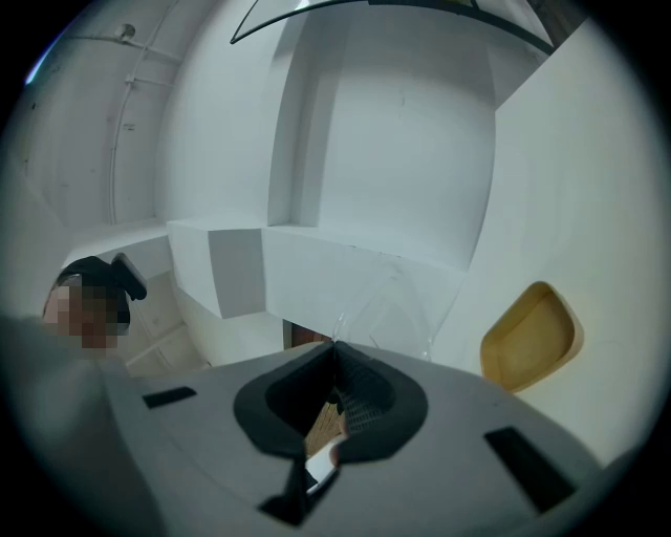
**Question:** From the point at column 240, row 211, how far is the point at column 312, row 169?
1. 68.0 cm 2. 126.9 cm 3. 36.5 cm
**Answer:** 3

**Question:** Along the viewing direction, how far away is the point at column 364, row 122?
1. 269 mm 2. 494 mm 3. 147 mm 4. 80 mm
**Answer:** 2

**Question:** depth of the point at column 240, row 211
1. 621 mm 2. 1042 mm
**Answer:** 1

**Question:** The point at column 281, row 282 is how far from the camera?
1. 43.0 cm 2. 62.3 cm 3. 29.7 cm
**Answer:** 2

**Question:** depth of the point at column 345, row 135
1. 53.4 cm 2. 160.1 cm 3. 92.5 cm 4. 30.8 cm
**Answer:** 1

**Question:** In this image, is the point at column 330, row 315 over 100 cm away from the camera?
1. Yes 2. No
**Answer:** 2

